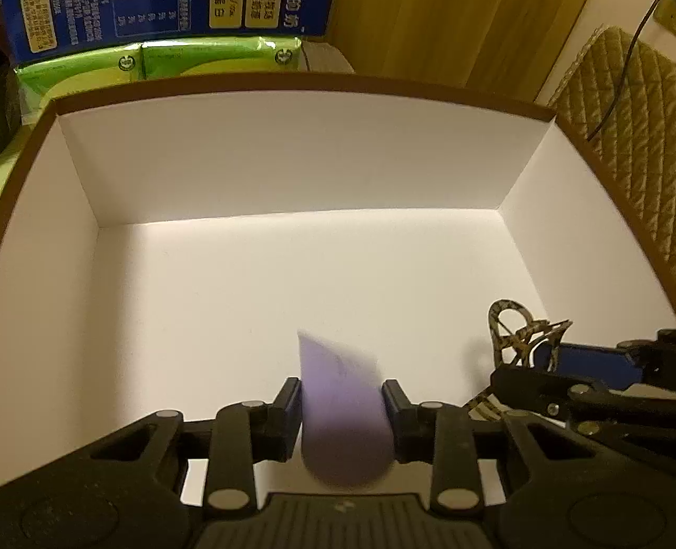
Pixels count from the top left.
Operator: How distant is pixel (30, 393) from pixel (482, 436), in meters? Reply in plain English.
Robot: distance from pixel (482, 436) to pixel (30, 393) is roughly 0.179 meters
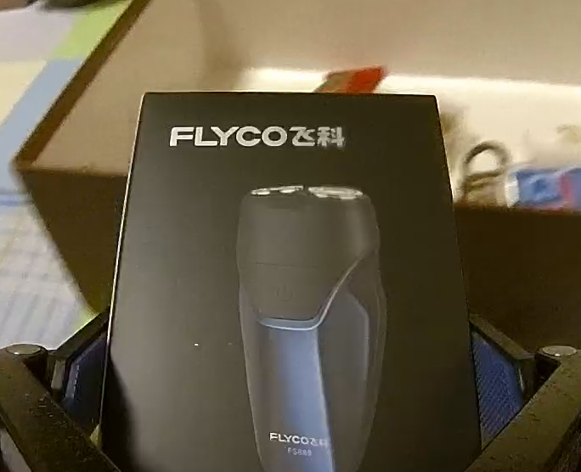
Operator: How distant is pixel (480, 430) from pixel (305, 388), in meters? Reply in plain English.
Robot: distance from pixel (305, 388) to pixel (480, 430) is roughly 0.033 meters
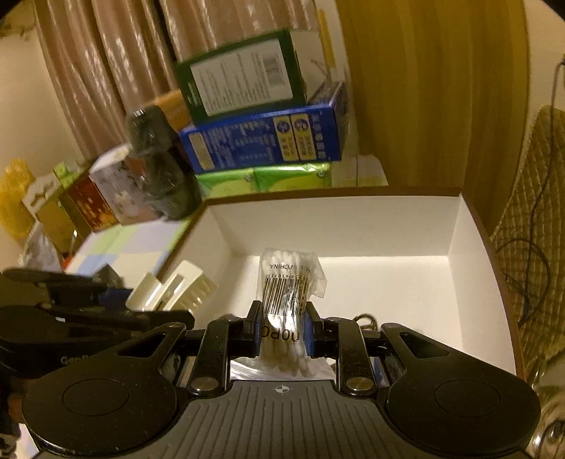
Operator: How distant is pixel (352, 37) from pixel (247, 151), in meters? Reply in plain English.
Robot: distance from pixel (247, 151) to pixel (352, 37) is roughly 0.332 meters
